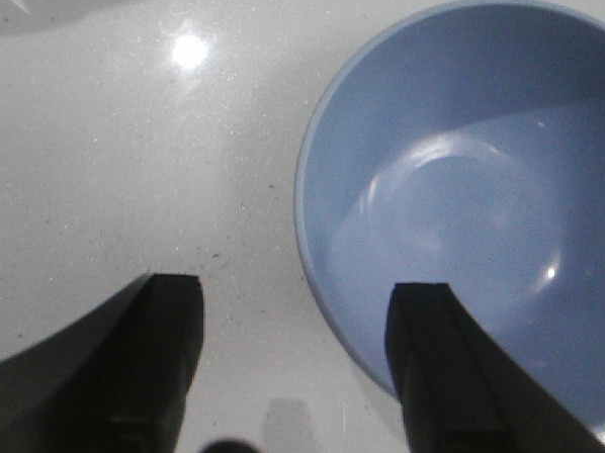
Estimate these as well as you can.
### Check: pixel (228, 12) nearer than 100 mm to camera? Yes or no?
No

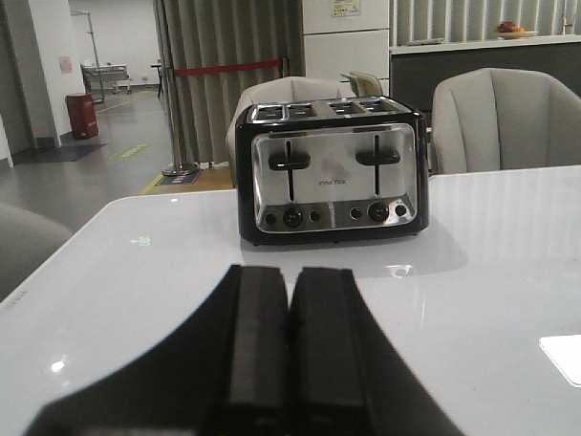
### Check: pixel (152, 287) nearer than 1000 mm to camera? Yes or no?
Yes

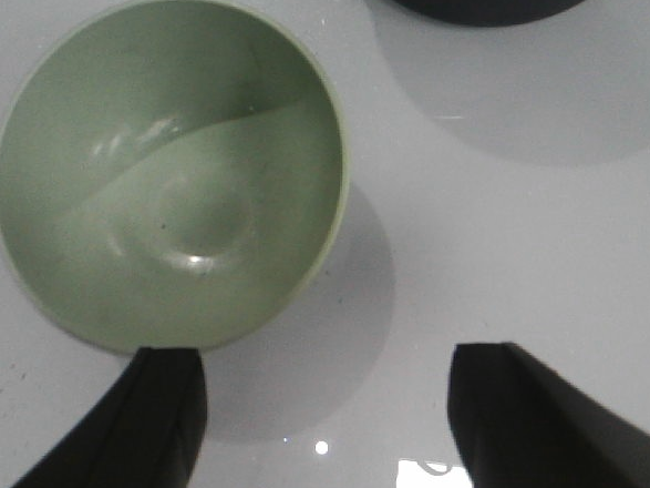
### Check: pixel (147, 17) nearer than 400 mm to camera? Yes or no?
Yes

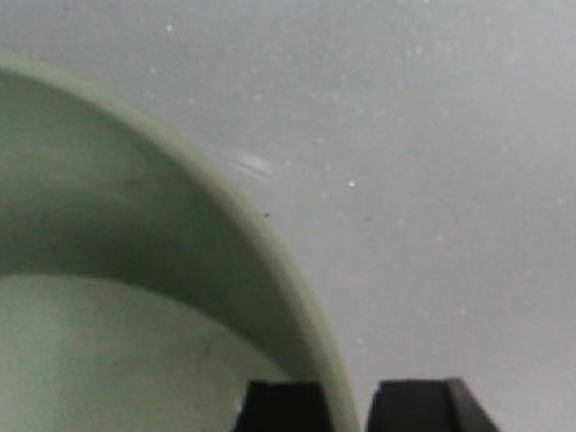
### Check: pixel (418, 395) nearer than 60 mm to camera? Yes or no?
No

